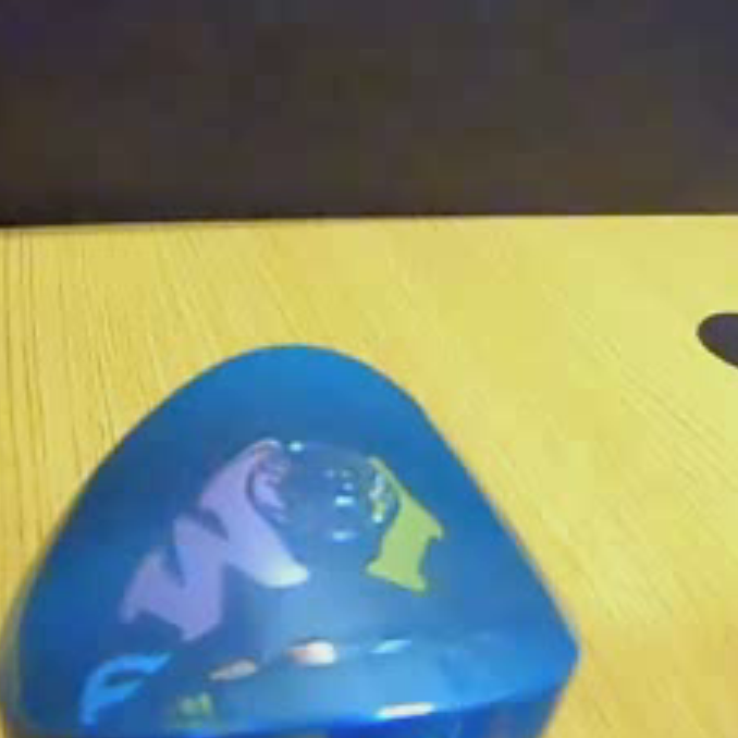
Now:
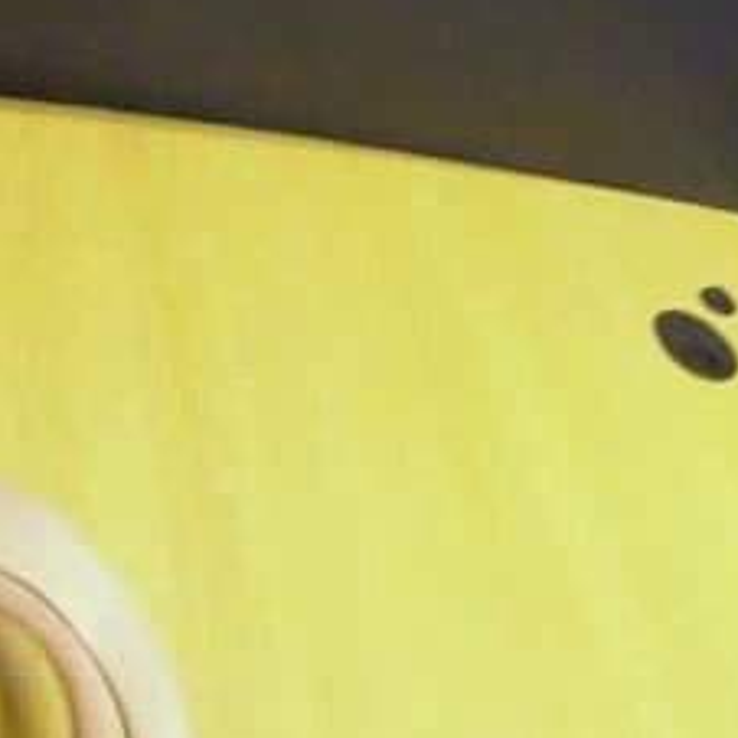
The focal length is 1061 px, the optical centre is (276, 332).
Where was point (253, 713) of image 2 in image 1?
out of view
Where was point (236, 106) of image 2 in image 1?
[74, 162]
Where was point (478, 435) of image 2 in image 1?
hidden
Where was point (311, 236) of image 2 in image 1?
[193, 300]
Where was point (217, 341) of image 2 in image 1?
[32, 418]
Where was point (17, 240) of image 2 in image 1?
out of view
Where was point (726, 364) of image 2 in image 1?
out of view
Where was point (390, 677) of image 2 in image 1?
out of view
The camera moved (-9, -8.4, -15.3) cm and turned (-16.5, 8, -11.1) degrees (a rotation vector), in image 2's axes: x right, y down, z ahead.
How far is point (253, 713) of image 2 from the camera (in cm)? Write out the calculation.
In image 1: out of view, so can't triangulate
Depth by eye ≈ 33.3 cm
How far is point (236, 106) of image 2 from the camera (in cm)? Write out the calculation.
In image 1: (74, 162)
Lens distortion: too large to triangulate
Depth by eye ≈ 52.0 cm
